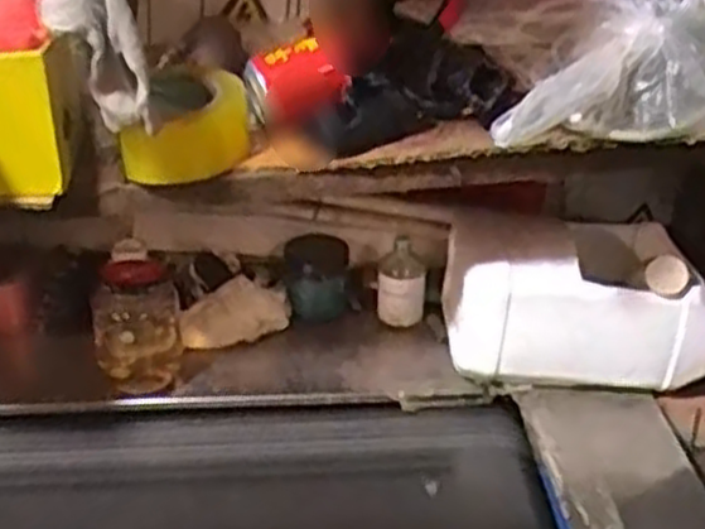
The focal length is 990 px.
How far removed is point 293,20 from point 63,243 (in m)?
0.343

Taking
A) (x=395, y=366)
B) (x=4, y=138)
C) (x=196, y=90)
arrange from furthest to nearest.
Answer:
(x=395, y=366), (x=196, y=90), (x=4, y=138)

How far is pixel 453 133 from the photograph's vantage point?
87.4 centimetres

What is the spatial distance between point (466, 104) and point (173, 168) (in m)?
0.259

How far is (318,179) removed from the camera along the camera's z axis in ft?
2.780

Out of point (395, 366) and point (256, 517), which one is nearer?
point (256, 517)

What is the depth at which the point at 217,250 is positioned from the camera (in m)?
1.144

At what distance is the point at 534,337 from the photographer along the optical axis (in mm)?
972

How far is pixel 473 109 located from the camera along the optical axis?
0.855 metres

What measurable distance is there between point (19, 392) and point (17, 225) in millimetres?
179

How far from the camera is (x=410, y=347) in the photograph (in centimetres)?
107.3

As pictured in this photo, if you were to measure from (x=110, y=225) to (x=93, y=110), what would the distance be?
280mm

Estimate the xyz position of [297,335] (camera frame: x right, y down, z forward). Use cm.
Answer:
(-6.2, 7.8, 109.6)

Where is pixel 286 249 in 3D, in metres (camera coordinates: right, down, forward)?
(-0.076, -0.017, 1.140)

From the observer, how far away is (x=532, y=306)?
3.148ft

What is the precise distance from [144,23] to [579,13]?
46.7 cm

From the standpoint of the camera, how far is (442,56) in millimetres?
865

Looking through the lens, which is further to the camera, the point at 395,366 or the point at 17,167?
the point at 395,366

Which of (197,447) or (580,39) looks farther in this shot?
(197,447)

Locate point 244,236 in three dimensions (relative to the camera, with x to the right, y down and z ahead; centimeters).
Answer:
(-12.5, -3.2, 113.7)

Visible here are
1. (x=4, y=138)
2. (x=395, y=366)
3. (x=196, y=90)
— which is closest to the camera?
(x=4, y=138)

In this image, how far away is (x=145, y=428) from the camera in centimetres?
95.8

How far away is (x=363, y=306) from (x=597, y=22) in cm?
43.4
